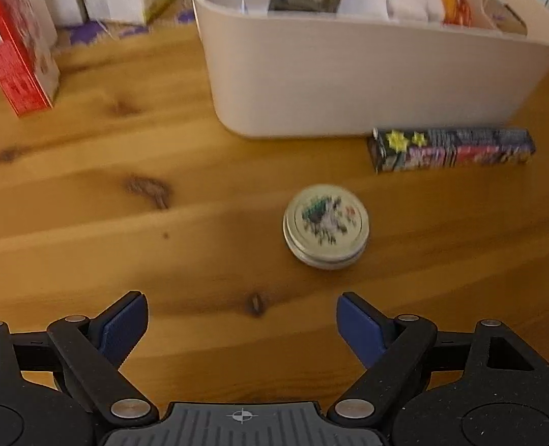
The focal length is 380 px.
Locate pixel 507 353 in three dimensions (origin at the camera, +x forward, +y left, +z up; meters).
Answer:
(0.079, -0.060, -0.033)

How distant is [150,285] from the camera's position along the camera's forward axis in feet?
0.71

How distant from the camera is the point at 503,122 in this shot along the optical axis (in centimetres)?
28.5

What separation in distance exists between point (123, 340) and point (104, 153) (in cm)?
19.6

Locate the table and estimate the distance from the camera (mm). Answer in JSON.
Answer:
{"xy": [92, 205], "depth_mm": 238}

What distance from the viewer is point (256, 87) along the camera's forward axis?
0.741ft

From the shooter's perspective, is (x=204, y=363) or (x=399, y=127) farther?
(x=399, y=127)

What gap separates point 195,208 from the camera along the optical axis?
24.9 centimetres

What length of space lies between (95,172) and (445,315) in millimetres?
264

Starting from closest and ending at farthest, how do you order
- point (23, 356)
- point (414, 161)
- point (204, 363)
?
point (23, 356) < point (204, 363) < point (414, 161)

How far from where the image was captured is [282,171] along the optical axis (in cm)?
26.9

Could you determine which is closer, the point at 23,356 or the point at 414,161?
the point at 23,356

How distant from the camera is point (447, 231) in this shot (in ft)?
0.84

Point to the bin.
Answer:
[372,78]

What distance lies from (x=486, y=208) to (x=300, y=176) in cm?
15.2

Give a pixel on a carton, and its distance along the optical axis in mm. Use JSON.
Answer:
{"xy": [10, 42], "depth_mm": 217}

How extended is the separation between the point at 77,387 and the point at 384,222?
8.83 inches

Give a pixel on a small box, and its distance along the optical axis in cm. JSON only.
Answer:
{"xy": [453, 2], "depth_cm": 29.6}

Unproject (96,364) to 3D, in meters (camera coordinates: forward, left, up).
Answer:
(0.073, 0.039, -0.032)

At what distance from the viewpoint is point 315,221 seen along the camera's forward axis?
0.24 metres

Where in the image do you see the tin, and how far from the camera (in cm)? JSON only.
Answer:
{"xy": [326, 227], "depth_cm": 23.6}

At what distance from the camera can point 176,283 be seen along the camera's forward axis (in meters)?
0.22

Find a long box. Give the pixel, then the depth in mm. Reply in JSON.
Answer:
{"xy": [451, 149], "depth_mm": 268}
